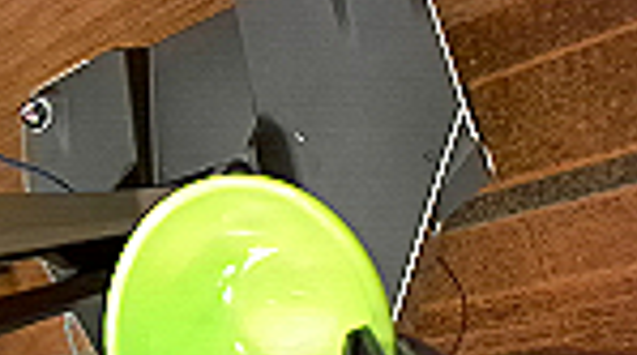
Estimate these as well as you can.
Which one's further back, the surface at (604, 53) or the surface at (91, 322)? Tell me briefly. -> the surface at (604, 53)
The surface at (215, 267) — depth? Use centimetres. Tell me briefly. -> Depth: 16.5 centimetres.
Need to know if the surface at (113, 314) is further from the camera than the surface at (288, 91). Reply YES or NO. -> NO.
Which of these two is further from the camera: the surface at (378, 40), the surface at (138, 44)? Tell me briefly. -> It would be the surface at (138, 44).
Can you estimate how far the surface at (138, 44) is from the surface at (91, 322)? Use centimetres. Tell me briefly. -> About 62.9 centimetres apart.
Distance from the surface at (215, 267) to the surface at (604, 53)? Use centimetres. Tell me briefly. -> It comes to 69.6 centimetres.
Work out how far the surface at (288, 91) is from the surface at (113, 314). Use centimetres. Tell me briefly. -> Roughly 35.4 centimetres.
